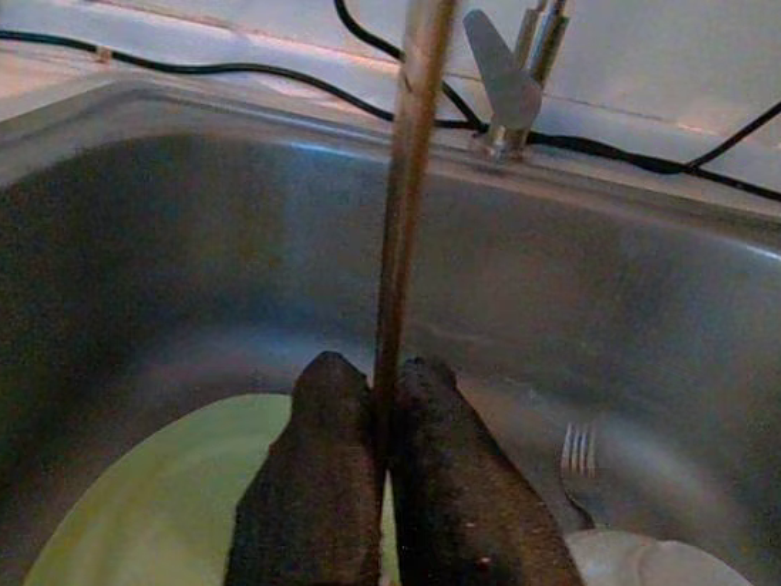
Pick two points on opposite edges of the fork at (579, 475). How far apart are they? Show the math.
True size ≈ 2.8 cm
Edges: (561, 478), (598, 473)
Size in the image = √((598 - 561)² + (478 - 473)²) = 37 px
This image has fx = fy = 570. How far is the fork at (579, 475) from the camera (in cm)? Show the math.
Distance = focal length × true size / size in the image = 570 × 2.8 / 37 = 43.1 cm
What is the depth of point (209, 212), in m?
0.362
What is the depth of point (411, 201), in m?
0.073
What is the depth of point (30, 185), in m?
0.257
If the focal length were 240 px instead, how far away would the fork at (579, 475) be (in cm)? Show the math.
Distance = focal length × true size / size in the image = 240 × 2.8 / 37 = 18.2 cm
